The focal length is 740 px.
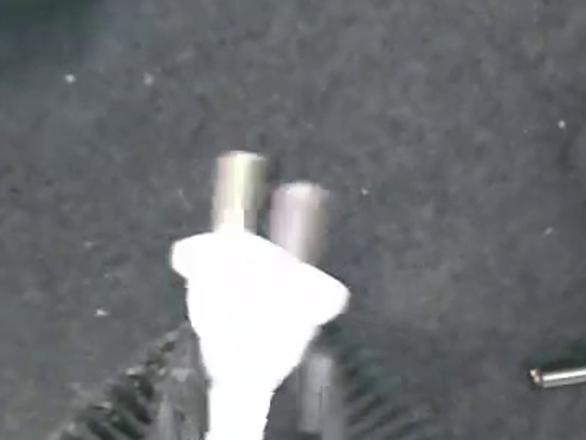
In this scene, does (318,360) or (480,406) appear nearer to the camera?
(318,360)

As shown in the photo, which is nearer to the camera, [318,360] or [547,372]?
[318,360]

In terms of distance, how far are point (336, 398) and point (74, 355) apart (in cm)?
4.4

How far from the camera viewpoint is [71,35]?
107 millimetres

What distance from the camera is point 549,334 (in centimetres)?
13.1

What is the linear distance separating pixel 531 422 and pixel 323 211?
0.057 meters

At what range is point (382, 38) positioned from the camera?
0.113 metres

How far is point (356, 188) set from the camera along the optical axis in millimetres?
119

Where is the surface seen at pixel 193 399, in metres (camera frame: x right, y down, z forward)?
(-0.015, 0.027, 0.111)

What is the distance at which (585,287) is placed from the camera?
5.09 inches

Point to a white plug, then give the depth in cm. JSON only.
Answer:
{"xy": [252, 303], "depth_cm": 11.1}

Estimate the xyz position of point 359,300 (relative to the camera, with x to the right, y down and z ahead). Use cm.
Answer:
(1.1, 1.3, 12.4)

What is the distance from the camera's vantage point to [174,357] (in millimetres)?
112

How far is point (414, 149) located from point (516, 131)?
1.7 centimetres

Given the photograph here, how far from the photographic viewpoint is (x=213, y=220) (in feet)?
0.382

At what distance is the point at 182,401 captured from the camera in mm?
107
